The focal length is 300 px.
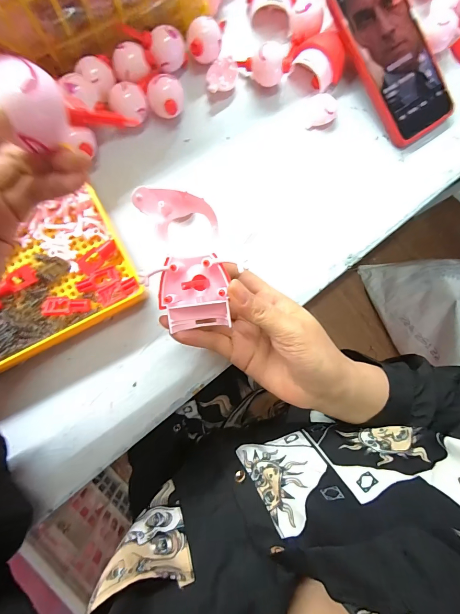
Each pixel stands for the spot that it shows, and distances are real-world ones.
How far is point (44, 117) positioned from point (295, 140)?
0.827ft

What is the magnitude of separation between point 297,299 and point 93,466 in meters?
0.24

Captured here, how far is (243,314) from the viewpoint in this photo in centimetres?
20.3

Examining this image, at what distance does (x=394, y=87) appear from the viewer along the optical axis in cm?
30.4

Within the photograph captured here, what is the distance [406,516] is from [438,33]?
43.3cm

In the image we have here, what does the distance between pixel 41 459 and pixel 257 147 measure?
1.201ft

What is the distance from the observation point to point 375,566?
0.14 metres

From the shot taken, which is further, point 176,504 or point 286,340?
point 176,504

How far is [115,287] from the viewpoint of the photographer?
0.887 ft

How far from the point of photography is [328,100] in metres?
0.31

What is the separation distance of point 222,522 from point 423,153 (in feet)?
1.34

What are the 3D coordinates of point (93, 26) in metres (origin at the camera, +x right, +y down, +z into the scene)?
(-0.124, -0.255, 0.273)

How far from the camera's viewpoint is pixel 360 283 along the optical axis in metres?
1.08

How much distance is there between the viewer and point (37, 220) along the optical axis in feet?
0.89

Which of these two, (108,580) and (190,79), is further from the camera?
(190,79)

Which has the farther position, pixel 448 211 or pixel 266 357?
pixel 448 211

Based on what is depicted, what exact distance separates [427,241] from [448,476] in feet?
3.79

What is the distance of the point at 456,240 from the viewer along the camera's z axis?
1066mm

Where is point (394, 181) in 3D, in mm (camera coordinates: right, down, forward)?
(174, -133, 317)

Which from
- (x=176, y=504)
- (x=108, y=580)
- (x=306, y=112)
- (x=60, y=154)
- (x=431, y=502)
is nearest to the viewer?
(x=60, y=154)

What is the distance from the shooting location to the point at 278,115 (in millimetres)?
316

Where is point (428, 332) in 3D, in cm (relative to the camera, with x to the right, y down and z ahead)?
(60.5, 7.9, 91.8)

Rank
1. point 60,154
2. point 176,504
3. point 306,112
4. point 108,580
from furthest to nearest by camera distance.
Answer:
1. point 306,112
2. point 176,504
3. point 108,580
4. point 60,154
